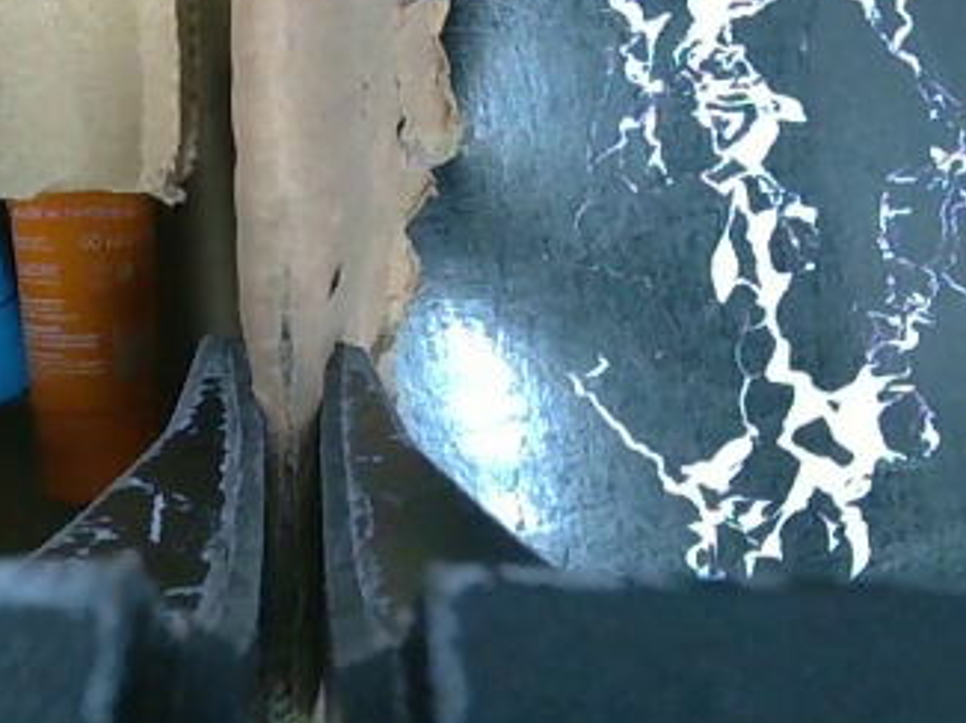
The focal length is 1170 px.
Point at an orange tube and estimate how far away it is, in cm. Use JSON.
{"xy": [81, 244], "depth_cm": 25.9}
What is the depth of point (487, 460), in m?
0.308
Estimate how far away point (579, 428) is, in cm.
30.5
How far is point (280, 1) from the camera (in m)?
0.103
